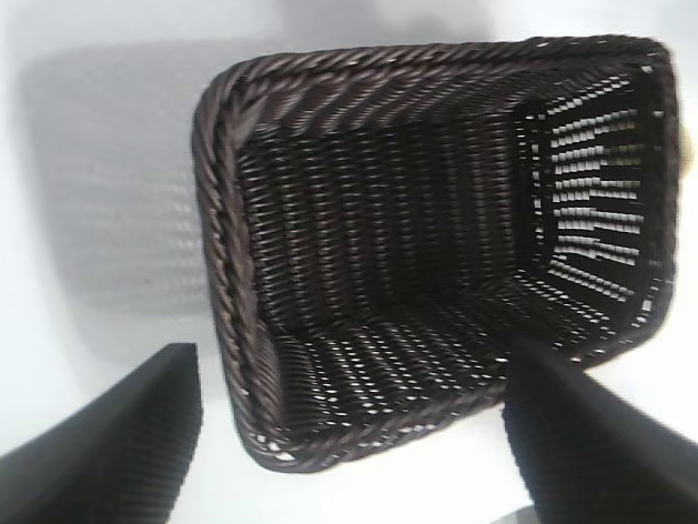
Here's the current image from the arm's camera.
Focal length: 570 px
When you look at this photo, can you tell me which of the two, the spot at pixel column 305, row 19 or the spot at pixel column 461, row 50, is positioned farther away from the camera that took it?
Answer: The spot at pixel column 305, row 19, by depth.
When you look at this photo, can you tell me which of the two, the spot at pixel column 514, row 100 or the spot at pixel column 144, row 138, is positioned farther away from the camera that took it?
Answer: The spot at pixel column 514, row 100, by depth.
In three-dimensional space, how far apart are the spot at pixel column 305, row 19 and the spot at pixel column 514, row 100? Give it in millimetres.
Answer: About 148 mm.
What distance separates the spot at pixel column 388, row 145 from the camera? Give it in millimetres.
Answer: 374 mm.
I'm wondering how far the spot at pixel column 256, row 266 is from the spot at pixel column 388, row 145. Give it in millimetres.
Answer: 117 mm
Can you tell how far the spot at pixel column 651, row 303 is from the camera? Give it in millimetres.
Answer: Roughly 370 mm.
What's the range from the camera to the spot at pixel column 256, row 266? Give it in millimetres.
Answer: 349 mm.
